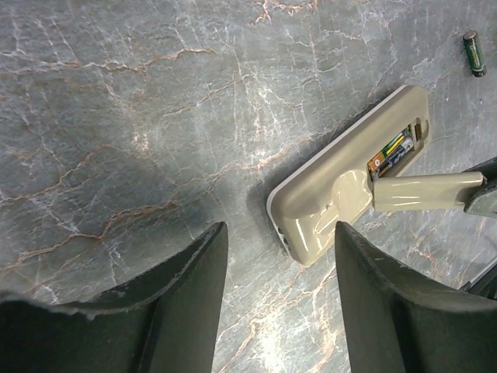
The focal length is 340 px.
- Teleop check — nudging the hand 10 centimetres forward, would it still be short of the greenish battery?
- yes
- Is the greenish battery leftward or rightward of the gripper?
- right
